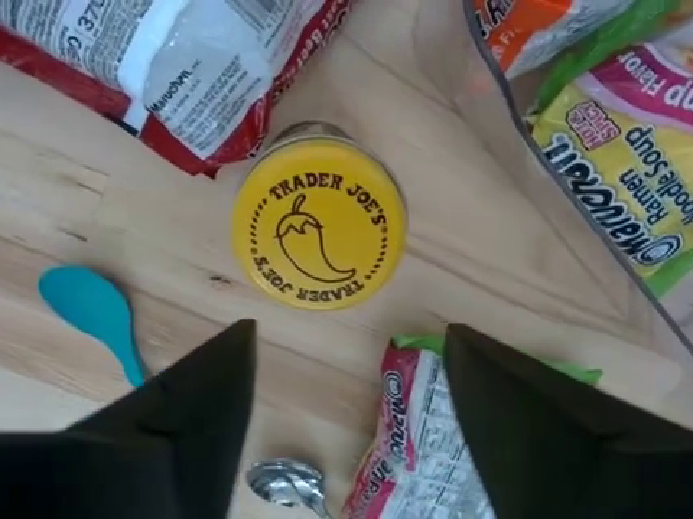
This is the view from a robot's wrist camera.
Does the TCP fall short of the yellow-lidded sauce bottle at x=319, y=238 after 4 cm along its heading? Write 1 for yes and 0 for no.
0
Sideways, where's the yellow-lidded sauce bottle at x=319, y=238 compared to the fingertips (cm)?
0.8 cm to the left
